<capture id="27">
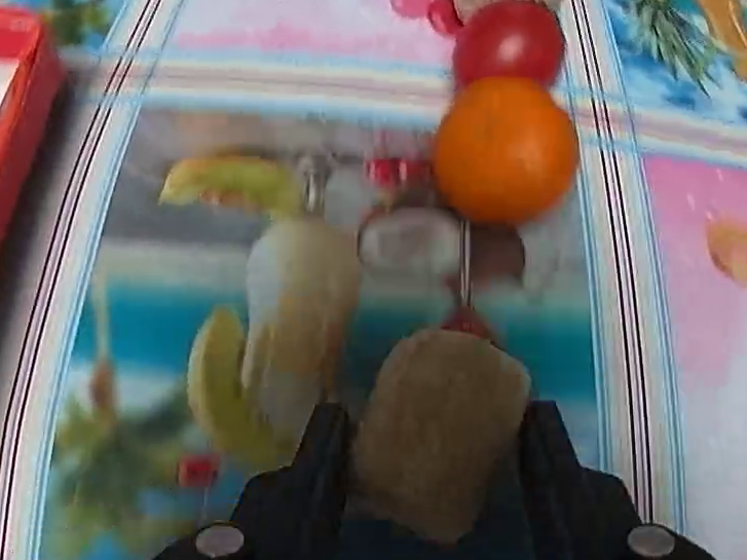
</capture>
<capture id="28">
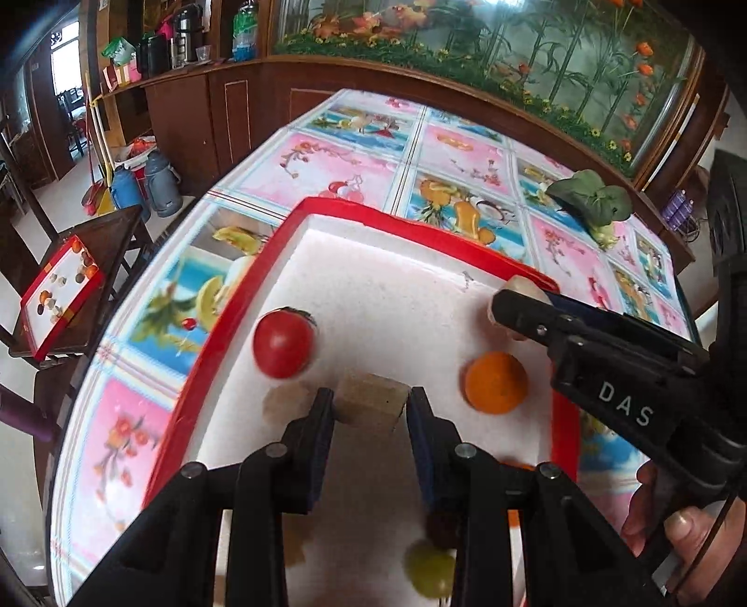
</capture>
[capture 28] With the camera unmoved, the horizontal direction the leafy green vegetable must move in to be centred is left.
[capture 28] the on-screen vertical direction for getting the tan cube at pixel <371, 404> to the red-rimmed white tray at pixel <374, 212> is up
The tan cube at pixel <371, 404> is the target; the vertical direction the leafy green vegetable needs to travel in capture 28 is down.
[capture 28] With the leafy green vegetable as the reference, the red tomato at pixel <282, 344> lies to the left in the picture.
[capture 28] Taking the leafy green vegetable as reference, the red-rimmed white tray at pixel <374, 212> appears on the left side in the photo.
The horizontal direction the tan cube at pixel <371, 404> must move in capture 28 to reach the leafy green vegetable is right.
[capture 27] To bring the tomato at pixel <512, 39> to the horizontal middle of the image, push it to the left.
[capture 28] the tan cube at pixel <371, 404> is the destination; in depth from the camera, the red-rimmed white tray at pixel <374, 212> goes closer
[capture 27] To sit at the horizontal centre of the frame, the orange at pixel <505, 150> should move left.
